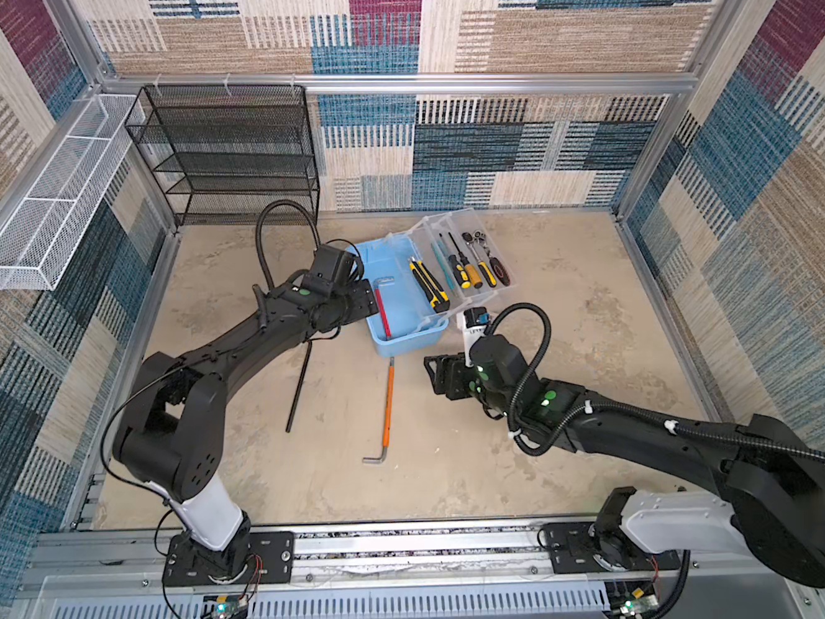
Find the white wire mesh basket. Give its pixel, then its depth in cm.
(38, 240), 72.8 cm
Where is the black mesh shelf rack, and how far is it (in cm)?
(220, 154), 112.0 cm
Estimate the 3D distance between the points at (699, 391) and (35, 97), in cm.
136.2
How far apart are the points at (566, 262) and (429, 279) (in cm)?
37.6
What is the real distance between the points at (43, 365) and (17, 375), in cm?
5.3
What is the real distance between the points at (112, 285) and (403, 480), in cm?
72.1
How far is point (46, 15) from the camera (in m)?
0.82
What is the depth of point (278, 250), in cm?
116.7
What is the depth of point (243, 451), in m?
0.86
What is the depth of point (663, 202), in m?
1.11
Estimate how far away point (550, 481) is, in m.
0.82
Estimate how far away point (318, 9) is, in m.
0.86
